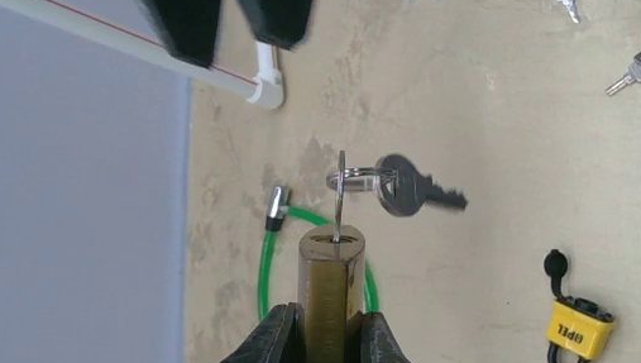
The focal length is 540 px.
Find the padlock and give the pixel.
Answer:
(331, 302)

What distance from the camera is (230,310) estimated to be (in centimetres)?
74.8

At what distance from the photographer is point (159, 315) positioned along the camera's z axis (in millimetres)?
833

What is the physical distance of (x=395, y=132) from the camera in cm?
60.7

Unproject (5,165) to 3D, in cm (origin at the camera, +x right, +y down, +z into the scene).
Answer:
(-39.6, -1.9, 71.6)

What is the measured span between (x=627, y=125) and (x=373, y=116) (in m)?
0.274

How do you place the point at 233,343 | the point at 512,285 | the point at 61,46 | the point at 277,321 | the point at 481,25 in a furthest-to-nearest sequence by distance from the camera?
the point at 61,46 > the point at 233,343 > the point at 481,25 > the point at 512,285 > the point at 277,321

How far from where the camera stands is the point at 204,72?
653mm

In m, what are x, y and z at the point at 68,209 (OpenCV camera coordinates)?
(-0.342, 0.040, 0.764)

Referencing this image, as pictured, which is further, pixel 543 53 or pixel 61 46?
pixel 61 46

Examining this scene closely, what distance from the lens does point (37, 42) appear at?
773mm

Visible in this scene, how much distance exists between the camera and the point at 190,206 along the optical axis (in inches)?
33.49

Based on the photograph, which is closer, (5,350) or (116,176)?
(5,350)

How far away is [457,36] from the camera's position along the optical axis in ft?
1.882

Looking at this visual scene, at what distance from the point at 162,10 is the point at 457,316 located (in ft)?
1.480

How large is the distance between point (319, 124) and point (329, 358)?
0.588 metres

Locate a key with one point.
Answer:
(340,196)

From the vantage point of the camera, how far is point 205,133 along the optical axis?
2.808 feet

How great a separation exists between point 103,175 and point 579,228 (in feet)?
2.117
